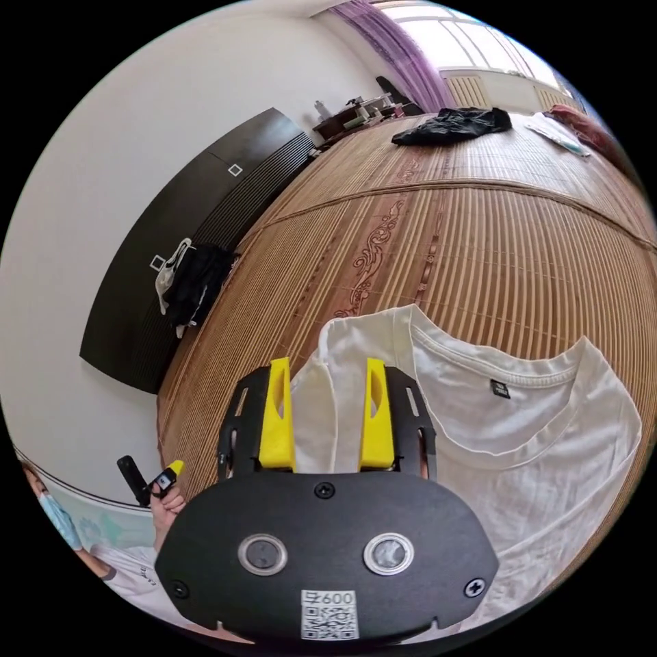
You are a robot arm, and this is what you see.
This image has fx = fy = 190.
Could you estimate how far the spot at pixel 180,387 is from the camera? Roughly is fine.
about 632mm
Roughly how far is the spot at pixel 397,352 from the spot at pixel 180,387 in the actual scene? Roughly is fine.
about 824mm
Estimate the distance that separates the spot at pixel 194,217 and the spot at pixel 406,283. Roughly is fine.
about 1310mm
Camera-to-spot at pixel 194,217 range? Roughly is fine.
about 877mm
